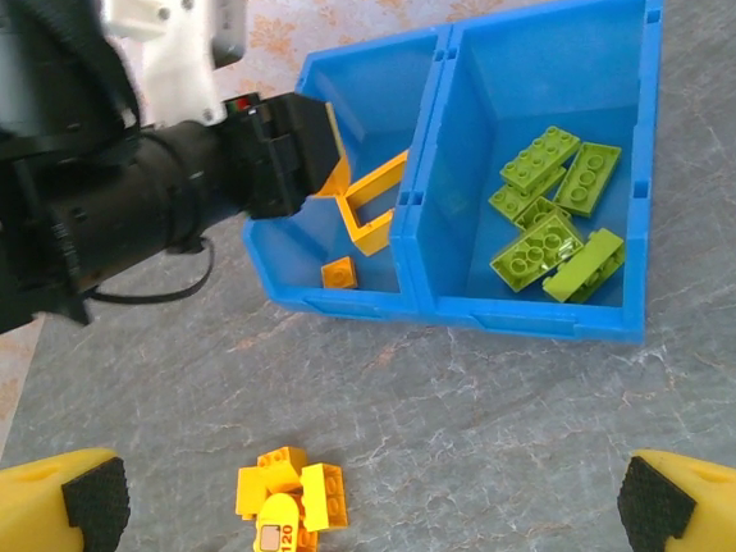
[request] depth check: the spot at pixel 210,315 beyond the small orange brick @ 339,274?
1. Yes 2. No
[reply] 1
[request] Is the spot at pixel 196,396 or is the spot at pixel 421,200 the farther one from the camera?
1. the spot at pixel 421,200 2. the spot at pixel 196,396
[reply] 2
[request] does the spot at pixel 538,209 exceed 0.9m in distance from the camera
1. Yes 2. No
[reply] 2
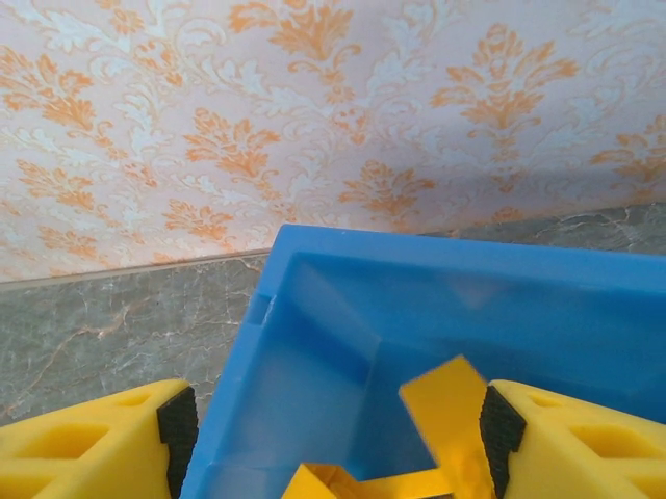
[request] depth check: the bin @ 416,250 beyond the spot at pixel 247,34?
1. Yes 2. No
[reply] 2
[request] Is the spot at pixel 625,283 or is the spot at pixel 424,29 the farther one from the camera?
1. the spot at pixel 625,283 2. the spot at pixel 424,29
[reply] 2
[request] does the spot at pixel 57,50 exceed 0.09m in distance from the camera
1. Yes 2. No
[reply] 1
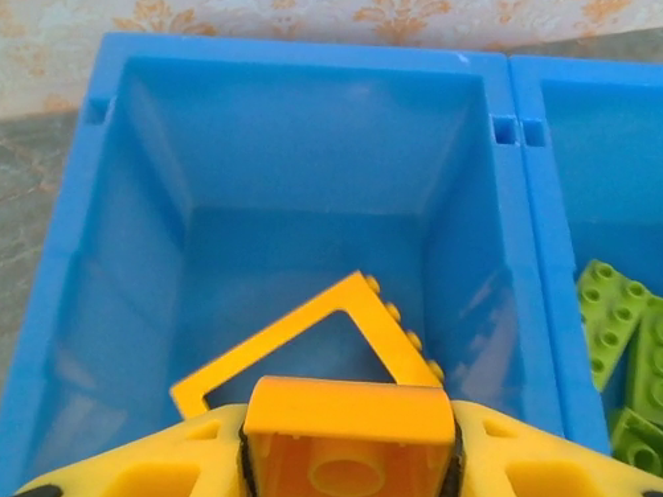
[request] depth check: the orange brick @ 346,409 beyond the spot at pixel 32,94?
1. Yes 2. No
[reply] 2
[request] Is the spot at pixel 150,443 or is the spot at pixel 625,56 the farther one from the camera?
1. the spot at pixel 150,443 2. the spot at pixel 625,56
[reply] 2
[request] does the spot at pixel 393,201 exceed 0.5m in distance from the camera
1. No 2. Yes
[reply] 1
